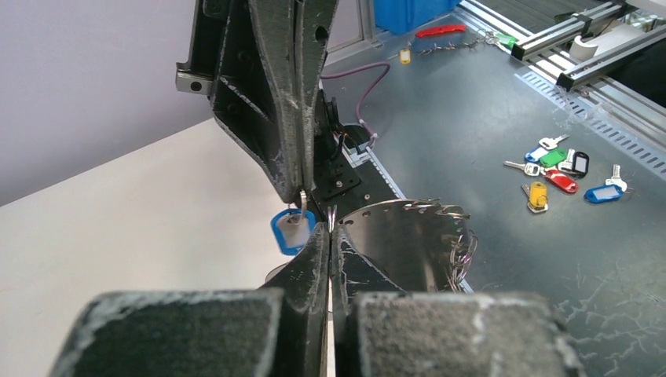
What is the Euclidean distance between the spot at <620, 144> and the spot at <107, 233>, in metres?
0.89m
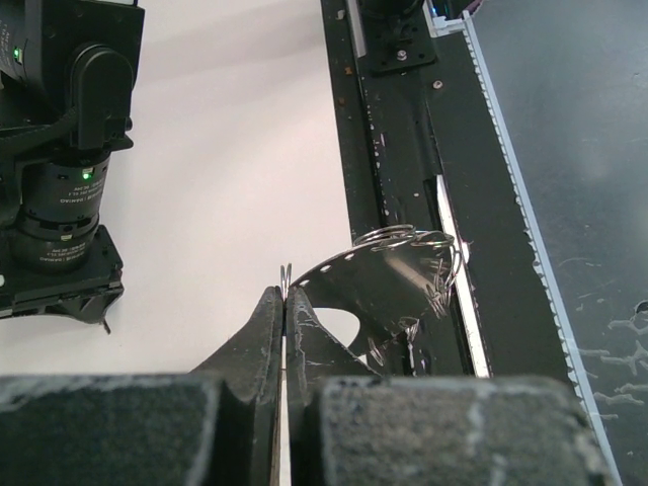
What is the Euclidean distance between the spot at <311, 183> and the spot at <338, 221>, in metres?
0.05m
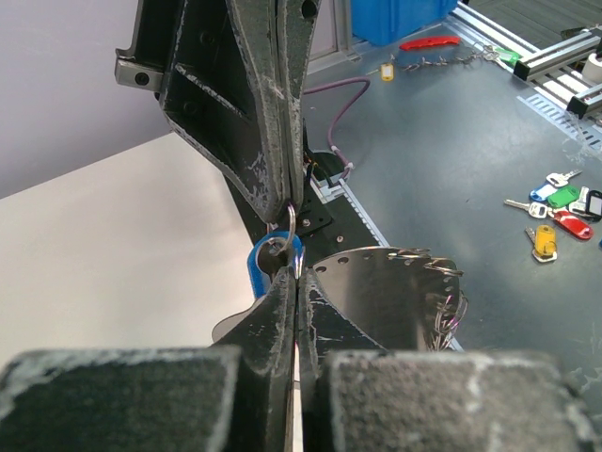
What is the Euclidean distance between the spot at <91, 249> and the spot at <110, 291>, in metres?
0.09m
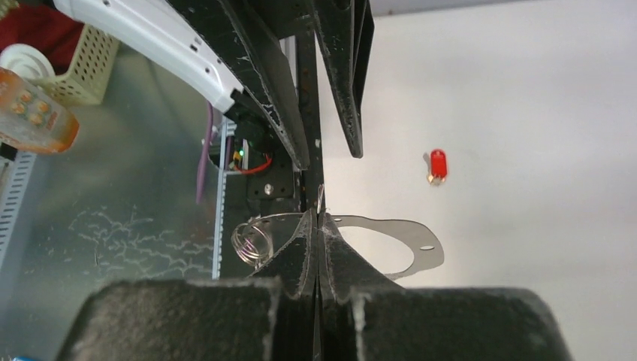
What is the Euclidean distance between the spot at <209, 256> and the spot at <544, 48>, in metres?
0.65m
